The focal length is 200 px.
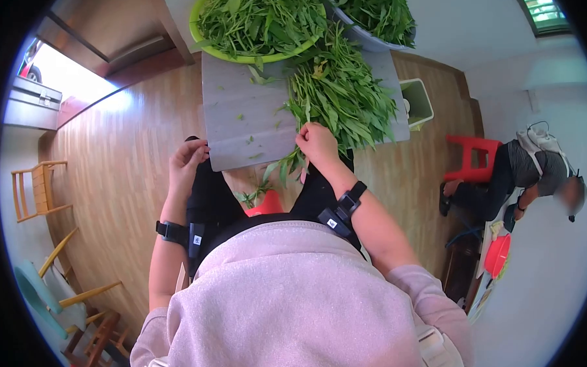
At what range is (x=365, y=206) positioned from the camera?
1.110 feet

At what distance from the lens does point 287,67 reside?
17.76 inches

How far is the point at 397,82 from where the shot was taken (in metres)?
0.509

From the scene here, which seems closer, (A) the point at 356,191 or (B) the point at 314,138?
(A) the point at 356,191

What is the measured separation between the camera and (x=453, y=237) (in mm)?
1360

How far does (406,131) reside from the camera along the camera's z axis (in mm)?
525

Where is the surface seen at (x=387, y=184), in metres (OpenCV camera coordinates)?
(0.564, 0.009, 1.117)

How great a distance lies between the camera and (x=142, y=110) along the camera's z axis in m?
0.740

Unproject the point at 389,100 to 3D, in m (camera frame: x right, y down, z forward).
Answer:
(0.239, -0.210, 0.433)

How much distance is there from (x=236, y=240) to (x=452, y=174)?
1.583 metres

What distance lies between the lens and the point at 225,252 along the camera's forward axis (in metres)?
0.265

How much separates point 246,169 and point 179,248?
0.610 metres

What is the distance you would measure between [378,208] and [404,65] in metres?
1.281

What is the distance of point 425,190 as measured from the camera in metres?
1.207

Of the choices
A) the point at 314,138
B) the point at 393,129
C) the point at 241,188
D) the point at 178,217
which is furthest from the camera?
the point at 241,188

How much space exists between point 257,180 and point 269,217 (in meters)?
0.460

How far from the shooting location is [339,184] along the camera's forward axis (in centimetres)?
36.2

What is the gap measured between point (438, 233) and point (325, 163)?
152.8 cm

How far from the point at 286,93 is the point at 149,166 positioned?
76.8 centimetres

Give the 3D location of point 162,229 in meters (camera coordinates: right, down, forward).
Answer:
(-0.238, 0.085, 0.301)

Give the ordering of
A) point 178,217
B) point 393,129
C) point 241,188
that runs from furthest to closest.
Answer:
point 241,188, point 393,129, point 178,217
